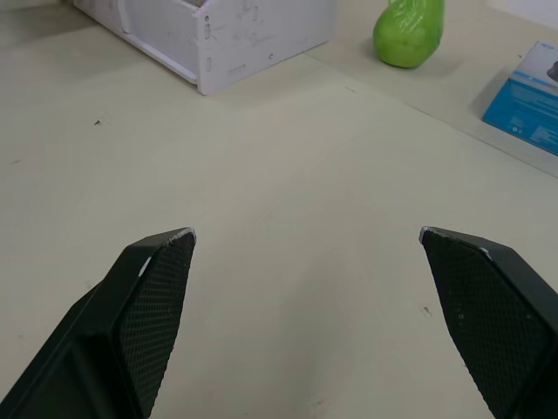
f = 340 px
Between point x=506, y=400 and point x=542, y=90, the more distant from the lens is point x=542, y=90.
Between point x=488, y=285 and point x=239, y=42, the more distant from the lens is point x=239, y=42.
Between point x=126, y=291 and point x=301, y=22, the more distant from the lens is point x=301, y=22.
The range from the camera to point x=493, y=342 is 7.0 cm.
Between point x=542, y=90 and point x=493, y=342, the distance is 30.2 cm.
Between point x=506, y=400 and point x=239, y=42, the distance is 30.3 cm.
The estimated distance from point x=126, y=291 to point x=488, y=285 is 7.3 cm.
